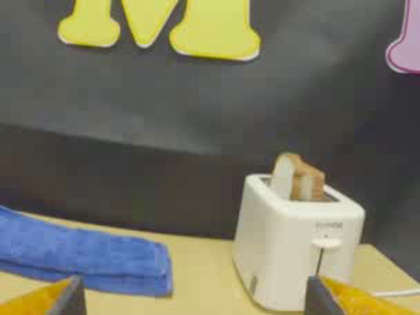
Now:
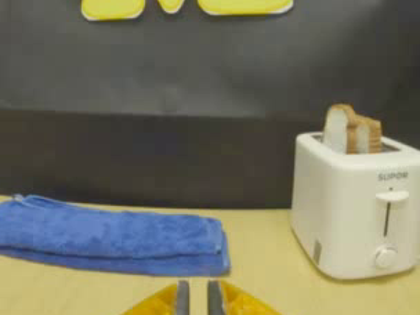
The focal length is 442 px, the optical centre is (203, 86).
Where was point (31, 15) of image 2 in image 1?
[9, 29]
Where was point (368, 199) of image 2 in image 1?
[303, 243]
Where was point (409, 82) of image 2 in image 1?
[358, 137]
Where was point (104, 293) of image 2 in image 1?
hidden
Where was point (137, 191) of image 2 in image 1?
[89, 209]
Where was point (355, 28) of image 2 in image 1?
[314, 80]
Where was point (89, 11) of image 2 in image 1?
[65, 34]
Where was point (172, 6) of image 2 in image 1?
[144, 40]
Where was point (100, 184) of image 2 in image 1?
[55, 199]
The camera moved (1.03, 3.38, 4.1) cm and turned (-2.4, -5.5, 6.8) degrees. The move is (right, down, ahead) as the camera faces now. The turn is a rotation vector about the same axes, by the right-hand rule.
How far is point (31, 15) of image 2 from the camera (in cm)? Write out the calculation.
In image 1: (9, 29)
Lens distortion: too large to triangulate
Depth by eye ≈ 72.9 cm
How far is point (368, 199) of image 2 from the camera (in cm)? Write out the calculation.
In image 1: (303, 243)
Lens distortion: too large to triangulate
Depth by eye ≈ 41.4 cm
